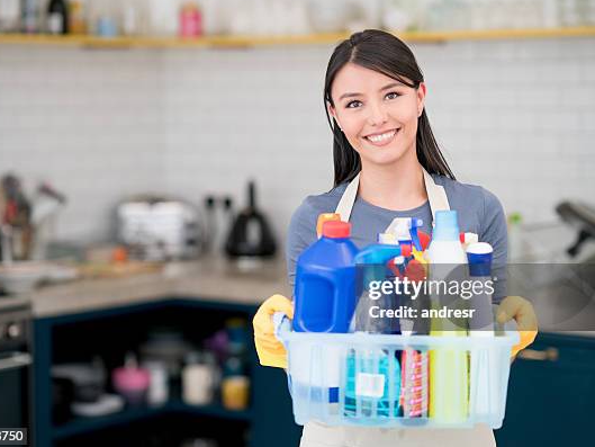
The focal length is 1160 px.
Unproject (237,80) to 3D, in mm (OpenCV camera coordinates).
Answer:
(-297, -712, 5806)

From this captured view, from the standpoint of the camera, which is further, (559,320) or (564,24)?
(564,24)

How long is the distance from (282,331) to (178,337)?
11.0 feet

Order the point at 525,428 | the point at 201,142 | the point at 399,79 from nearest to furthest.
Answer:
the point at 399,79 < the point at 525,428 < the point at 201,142

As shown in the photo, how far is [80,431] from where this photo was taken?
4.84m

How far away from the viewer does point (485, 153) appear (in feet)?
16.8

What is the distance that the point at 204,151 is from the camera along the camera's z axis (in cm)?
595

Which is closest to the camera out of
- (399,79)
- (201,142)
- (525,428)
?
(399,79)

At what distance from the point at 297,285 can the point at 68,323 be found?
10.7 ft

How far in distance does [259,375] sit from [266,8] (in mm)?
1745

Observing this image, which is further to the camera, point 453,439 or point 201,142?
point 201,142

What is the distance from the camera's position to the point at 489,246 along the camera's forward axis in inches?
79.9

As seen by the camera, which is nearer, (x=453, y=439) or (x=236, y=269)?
(x=453, y=439)

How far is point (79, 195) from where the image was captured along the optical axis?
5.71 meters

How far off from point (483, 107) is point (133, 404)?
78.9 inches

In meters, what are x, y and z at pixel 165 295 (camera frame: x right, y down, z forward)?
(-0.58, 0.31, 5.09)

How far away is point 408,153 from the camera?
219 cm

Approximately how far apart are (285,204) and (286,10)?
3.08ft

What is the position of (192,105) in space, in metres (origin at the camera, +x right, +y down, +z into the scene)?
(-0.54, -0.61, 5.97)

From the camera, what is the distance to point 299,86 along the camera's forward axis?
562cm

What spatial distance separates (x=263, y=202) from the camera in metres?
5.77

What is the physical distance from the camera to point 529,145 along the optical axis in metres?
5.00

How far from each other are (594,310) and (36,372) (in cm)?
219
